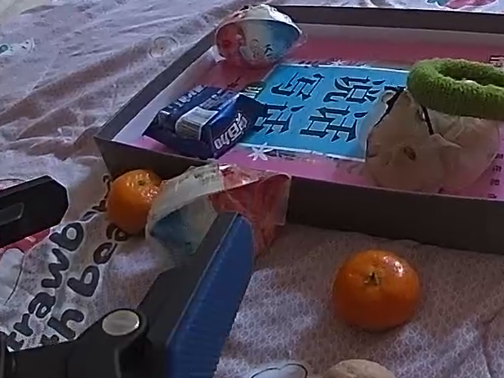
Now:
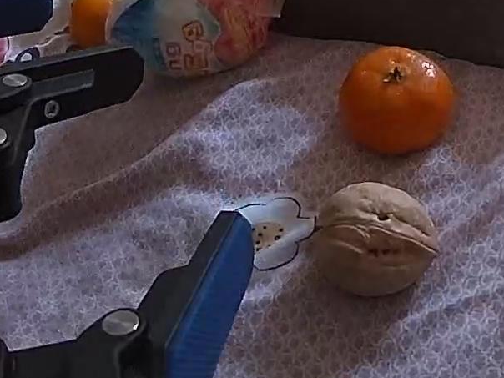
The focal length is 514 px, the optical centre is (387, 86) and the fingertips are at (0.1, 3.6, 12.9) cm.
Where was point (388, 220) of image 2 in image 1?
out of view
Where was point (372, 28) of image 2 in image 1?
[359, 223]
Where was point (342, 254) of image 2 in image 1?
out of view
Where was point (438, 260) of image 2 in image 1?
out of view
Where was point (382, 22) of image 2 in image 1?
[367, 219]
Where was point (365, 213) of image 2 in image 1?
out of view
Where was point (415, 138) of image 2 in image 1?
[390, 320]
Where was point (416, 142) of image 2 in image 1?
[392, 322]
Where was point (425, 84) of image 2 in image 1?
[395, 283]
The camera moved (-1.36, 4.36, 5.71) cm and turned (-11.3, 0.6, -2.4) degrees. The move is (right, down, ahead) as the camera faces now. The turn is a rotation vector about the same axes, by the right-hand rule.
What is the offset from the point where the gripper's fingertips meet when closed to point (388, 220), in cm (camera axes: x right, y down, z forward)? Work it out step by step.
Match in image 1: out of view, so can't triangulate
Depth: about 13.6 cm
Right of the camera = (x - centre x) * depth / focal length = (388 - 387) * 13.6 / 514 = 0.0 cm
Down from the camera = (y - centre y) * depth / focal length = (220 - 86) * 13.6 / 514 = 3.5 cm
From the fingertips = (right, down, depth) - fingertips = (0.0, 3.5, 13.6) - (0.1, 3.6, 12.9) = (-0.1, -0.1, 0.7) cm
Is that point where the fingertips would close? maybe
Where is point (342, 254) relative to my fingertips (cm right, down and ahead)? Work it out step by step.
Match in image 1: out of view, so can't triangulate
Depth: about 13.2 cm
Right of the camera: about -1.2 cm
Down from the camera: about 4.5 cm
From the fingertips = (right, down, depth) - fingertips = (-1.2, 4.5, 13.2) - (0.1, 3.6, 12.9) = (-1.3, 0.9, 0.3) cm
Is that point where the fingertips would close? yes
